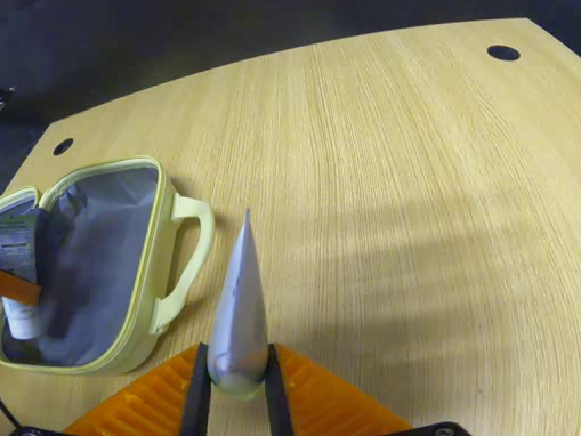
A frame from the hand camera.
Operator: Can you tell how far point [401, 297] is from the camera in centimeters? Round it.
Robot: Around 32 centimeters
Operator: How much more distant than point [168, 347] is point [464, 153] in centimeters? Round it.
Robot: Around 6 centimeters
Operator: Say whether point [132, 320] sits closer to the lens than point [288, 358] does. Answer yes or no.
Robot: No
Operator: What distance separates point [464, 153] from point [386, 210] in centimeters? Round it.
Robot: Around 13 centimeters
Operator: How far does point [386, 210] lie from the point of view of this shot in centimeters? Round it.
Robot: Around 37 centimeters
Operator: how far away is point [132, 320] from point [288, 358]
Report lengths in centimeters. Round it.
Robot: Around 20 centimeters
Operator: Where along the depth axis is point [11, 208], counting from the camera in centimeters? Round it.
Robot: Around 48 centimeters
